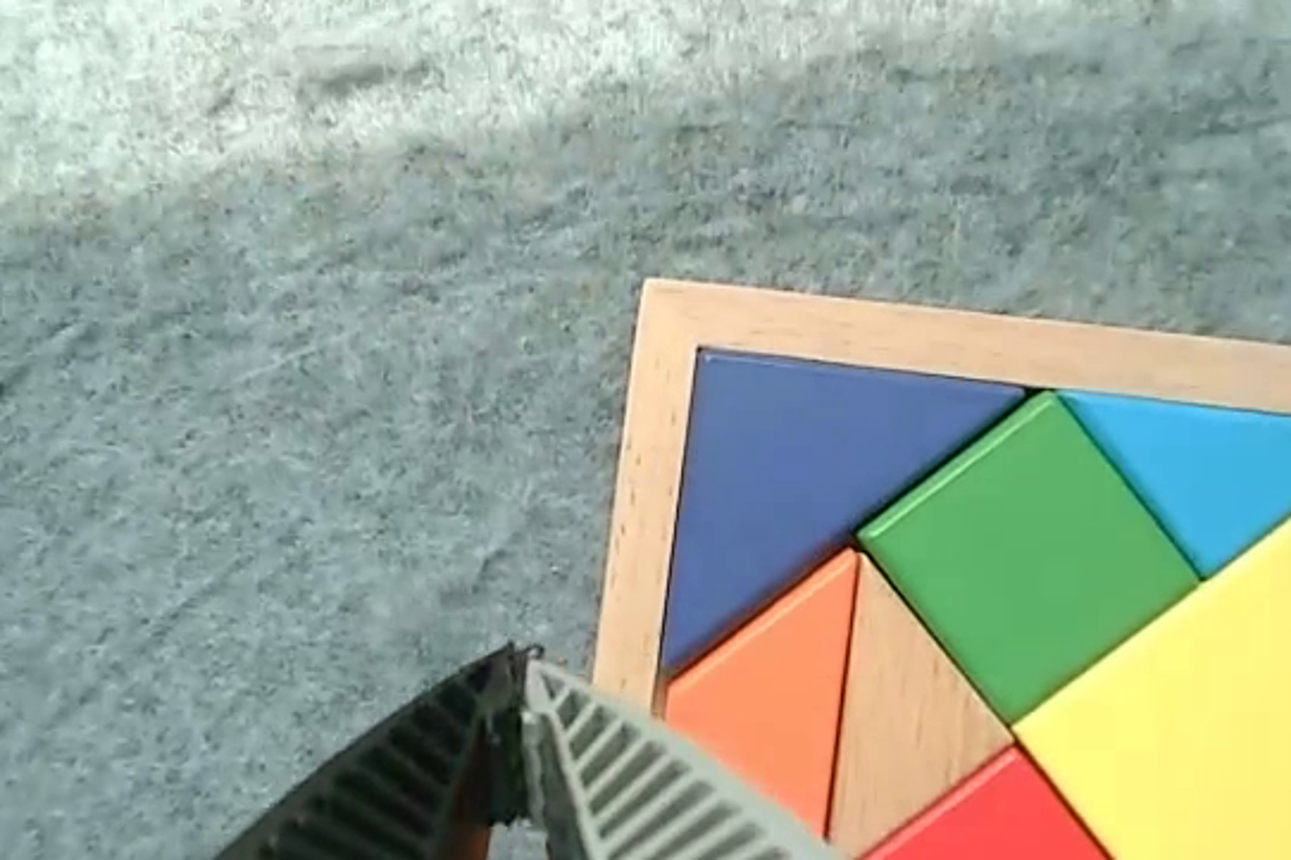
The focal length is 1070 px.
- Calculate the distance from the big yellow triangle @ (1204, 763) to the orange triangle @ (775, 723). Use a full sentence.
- In the real scene, the big yellow triangle @ (1204, 763) and the orange triangle @ (775, 723) are separated by 60 mm, point to point.
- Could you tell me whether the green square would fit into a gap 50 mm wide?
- yes
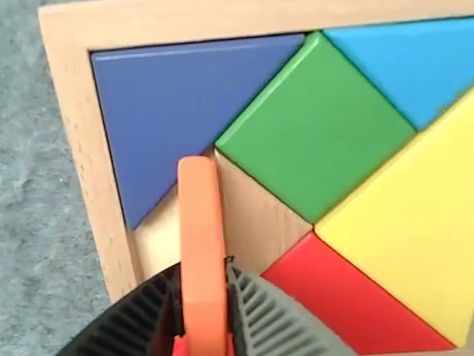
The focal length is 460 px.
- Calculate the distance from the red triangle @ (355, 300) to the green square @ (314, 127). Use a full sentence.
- In the real scene, the red triangle @ (355, 300) and the green square are separated by 56 mm, point to point.
